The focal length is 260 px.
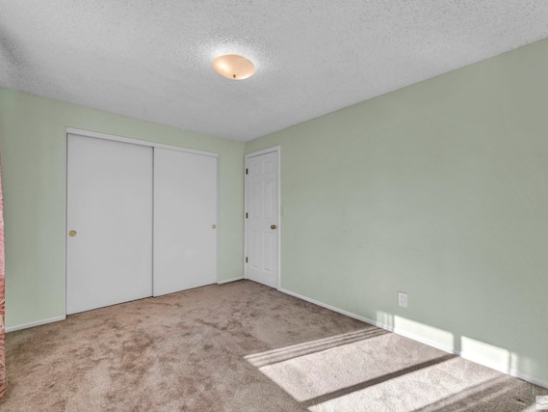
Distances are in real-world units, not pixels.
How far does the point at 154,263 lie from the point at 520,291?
12.7ft

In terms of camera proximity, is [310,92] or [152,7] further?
[310,92]

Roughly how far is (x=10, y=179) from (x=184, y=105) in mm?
1841

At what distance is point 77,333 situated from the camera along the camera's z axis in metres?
2.59

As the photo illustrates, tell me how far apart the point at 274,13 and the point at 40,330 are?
138 inches

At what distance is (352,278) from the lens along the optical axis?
284 centimetres

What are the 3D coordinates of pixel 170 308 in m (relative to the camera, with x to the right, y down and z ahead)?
(-1.24, 1.24, 3.19)

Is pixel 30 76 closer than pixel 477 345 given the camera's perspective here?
No

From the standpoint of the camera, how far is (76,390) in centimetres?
178

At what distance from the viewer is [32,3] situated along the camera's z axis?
1.57 m

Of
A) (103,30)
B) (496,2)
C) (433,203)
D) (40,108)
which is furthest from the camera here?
(40,108)

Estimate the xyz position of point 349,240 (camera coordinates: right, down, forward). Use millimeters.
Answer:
(864, 394, 2897)

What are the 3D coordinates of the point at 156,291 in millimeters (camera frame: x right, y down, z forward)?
(-1600, 1174, 3615)

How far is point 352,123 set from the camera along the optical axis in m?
2.88

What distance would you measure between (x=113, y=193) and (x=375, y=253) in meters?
3.22

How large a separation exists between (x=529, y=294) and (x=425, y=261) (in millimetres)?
698

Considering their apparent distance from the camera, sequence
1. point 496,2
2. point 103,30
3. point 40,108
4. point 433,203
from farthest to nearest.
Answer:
point 40,108
point 433,203
point 103,30
point 496,2

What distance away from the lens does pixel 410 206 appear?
7.77 ft

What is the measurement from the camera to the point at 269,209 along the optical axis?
4000mm

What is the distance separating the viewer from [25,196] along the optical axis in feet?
9.02

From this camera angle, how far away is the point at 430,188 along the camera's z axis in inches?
88.4

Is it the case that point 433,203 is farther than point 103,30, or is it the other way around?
point 433,203

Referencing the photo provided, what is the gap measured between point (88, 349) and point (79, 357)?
0.11 meters
